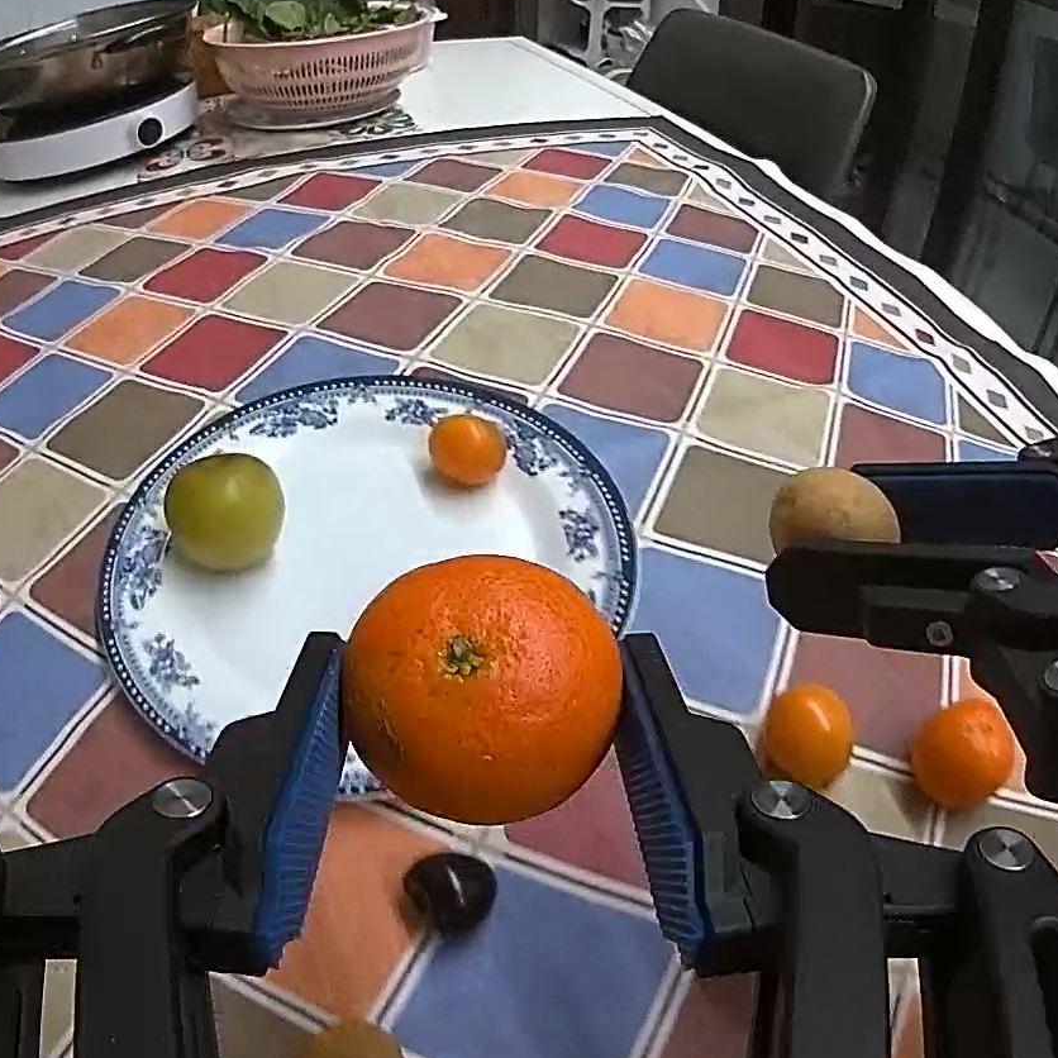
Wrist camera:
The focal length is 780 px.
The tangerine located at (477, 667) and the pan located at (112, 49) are 0.729 m apart.
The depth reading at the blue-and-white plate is 0.274 m.
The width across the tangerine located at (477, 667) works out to 0.039 m.
